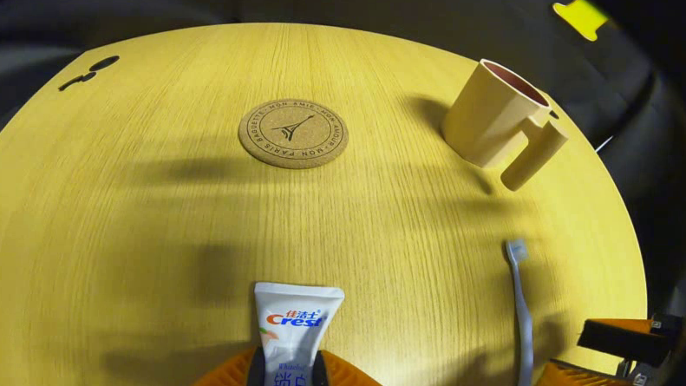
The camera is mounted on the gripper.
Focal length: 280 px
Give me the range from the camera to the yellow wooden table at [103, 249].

129 mm

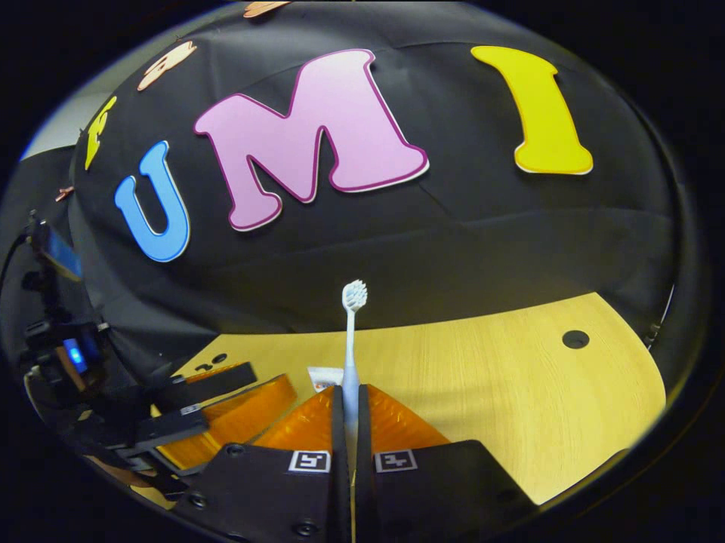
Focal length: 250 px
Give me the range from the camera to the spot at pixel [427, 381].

342 mm

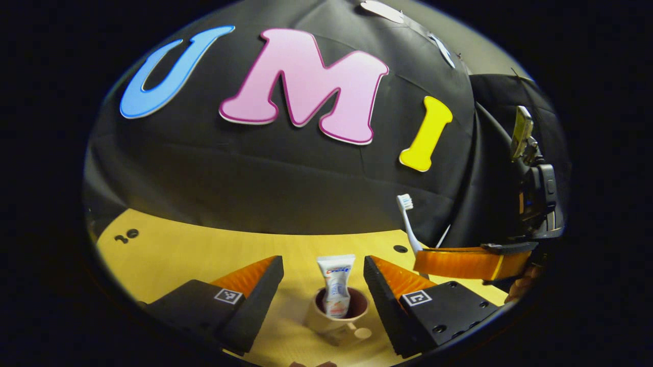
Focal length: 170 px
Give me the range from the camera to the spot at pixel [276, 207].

396 mm

